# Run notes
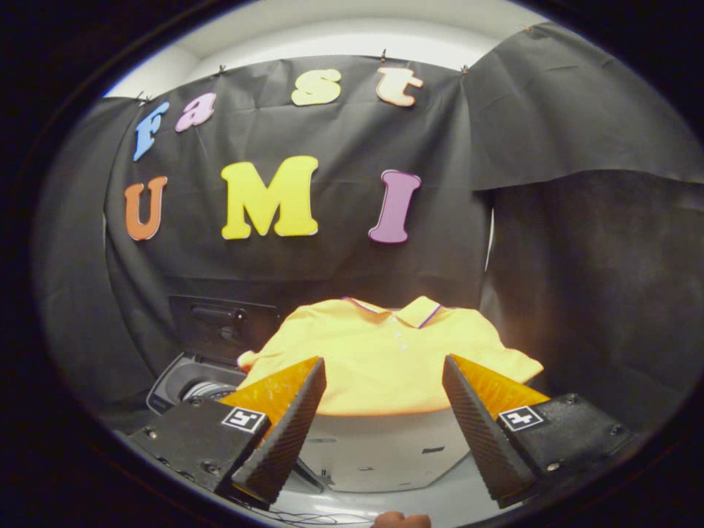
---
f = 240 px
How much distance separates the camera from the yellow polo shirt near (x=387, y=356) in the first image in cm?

29.1 centimetres.

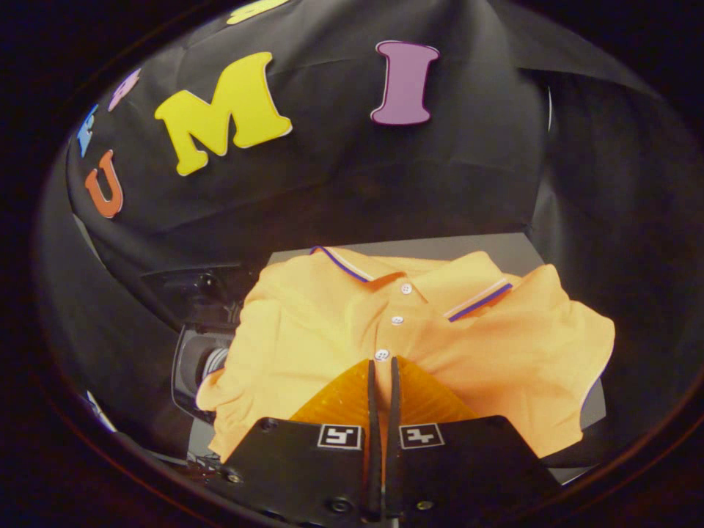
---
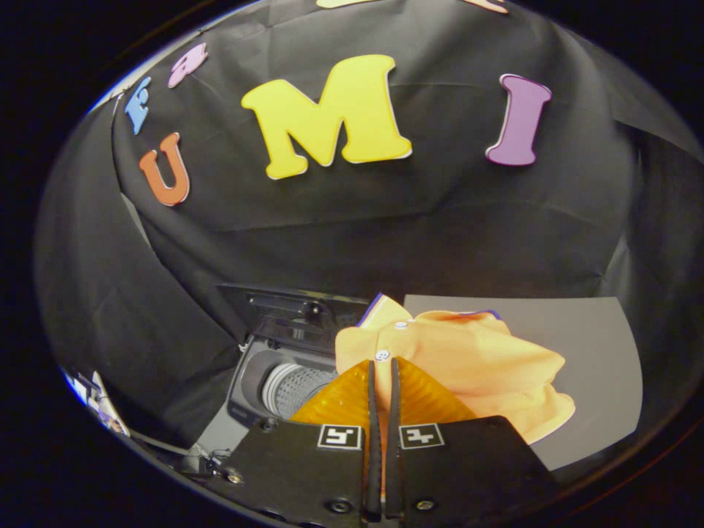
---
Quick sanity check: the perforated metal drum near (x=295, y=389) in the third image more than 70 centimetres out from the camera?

No.

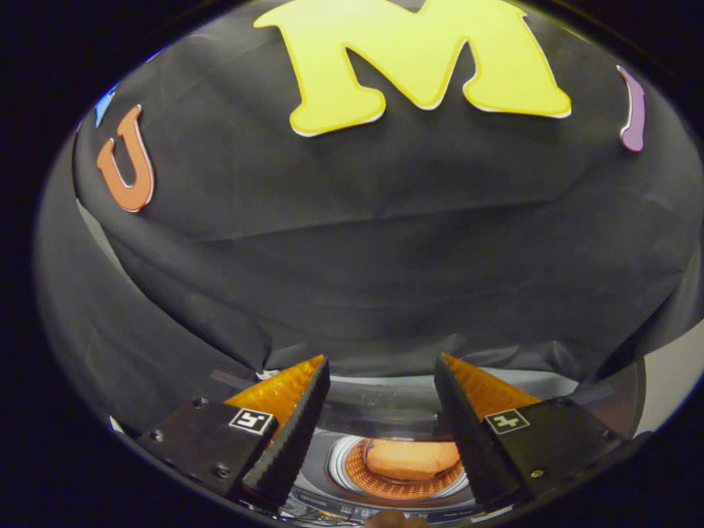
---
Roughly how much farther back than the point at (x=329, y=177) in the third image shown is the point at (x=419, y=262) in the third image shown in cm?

15.2 centimetres.

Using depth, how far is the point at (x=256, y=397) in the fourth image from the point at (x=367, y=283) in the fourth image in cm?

43.2 centimetres.

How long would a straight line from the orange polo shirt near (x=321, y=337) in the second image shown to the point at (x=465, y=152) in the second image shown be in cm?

56.7 centimetres.

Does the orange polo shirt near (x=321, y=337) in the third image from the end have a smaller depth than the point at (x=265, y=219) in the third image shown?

Yes.

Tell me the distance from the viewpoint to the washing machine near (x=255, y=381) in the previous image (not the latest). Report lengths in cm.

52.8 centimetres.

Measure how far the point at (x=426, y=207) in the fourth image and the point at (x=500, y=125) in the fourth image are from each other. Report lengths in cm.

18.5 centimetres.

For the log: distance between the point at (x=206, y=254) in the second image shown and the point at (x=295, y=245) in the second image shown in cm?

36.0 centimetres.

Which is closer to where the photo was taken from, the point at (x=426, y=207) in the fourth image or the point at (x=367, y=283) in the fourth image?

The point at (x=426, y=207) in the fourth image.

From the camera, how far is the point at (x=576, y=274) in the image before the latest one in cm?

53.6 centimetres.

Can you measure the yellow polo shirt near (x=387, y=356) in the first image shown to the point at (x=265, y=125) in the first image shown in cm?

92.3 centimetres.

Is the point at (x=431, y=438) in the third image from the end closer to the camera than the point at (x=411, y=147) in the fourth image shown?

Yes.

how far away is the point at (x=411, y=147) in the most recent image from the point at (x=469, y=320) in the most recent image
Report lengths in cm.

56.7 centimetres.

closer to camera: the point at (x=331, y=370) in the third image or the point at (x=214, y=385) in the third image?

The point at (x=331, y=370) in the third image.

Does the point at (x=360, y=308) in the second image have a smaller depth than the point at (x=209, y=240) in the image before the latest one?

Yes.

